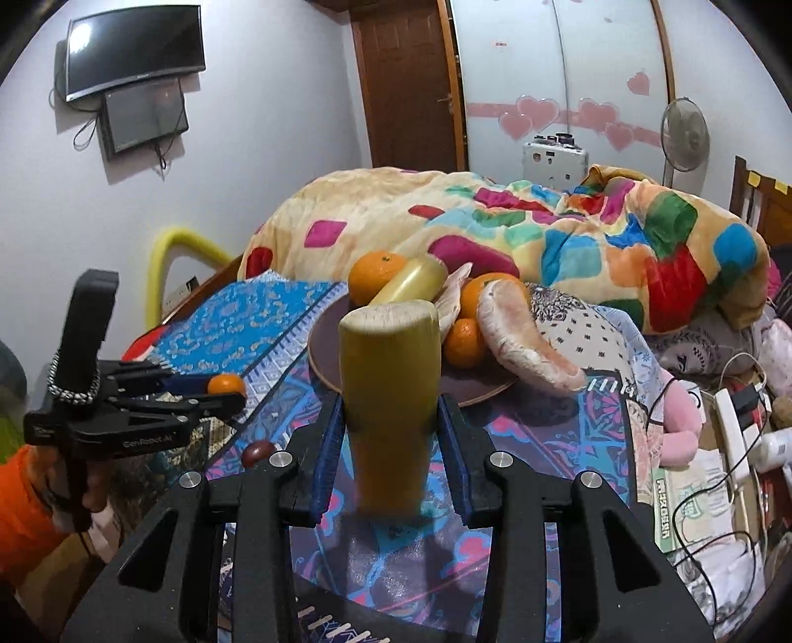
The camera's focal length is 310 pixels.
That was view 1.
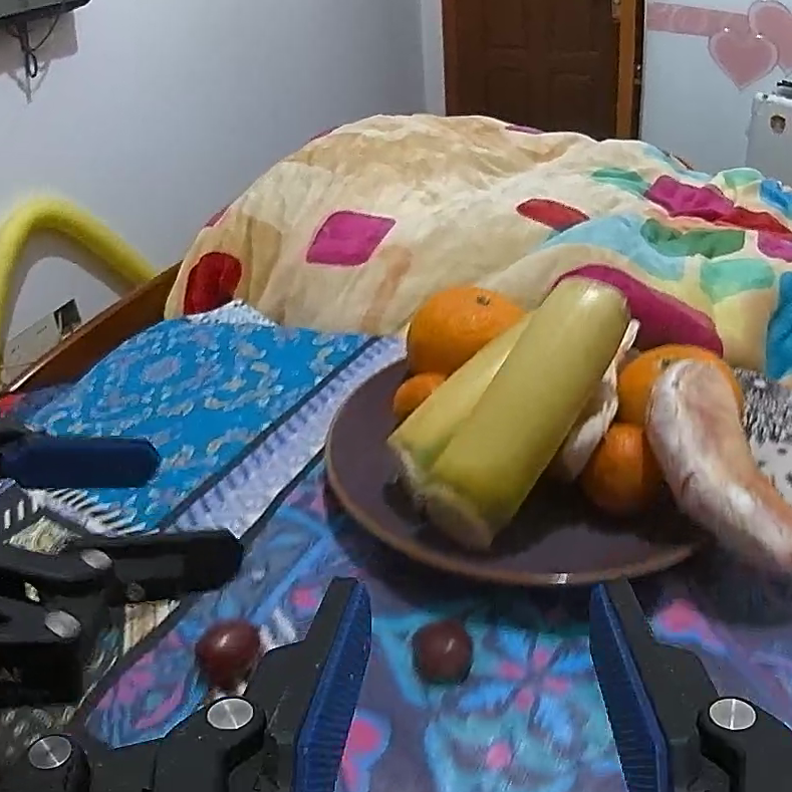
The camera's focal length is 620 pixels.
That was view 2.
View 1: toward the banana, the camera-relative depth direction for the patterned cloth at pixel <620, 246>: closer
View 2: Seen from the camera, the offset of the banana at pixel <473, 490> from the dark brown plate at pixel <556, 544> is 1.3 inches to the left, 0.9 inches up and 1.0 inches back.
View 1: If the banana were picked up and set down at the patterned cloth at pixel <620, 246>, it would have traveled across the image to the right.
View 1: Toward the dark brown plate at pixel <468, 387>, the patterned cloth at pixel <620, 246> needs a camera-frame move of 15.6 inches to the left, 7.9 inches down and 9.7 inches back.
